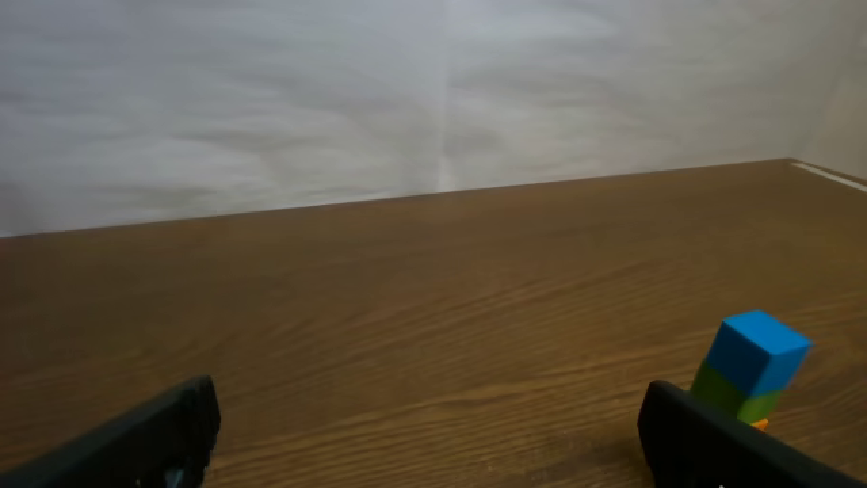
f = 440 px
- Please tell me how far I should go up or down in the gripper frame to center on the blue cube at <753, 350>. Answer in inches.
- 2.4 inches down.
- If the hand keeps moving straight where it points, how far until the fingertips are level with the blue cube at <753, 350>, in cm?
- 9.9 centimeters.
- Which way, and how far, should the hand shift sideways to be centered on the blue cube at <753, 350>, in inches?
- 5.8 inches right.
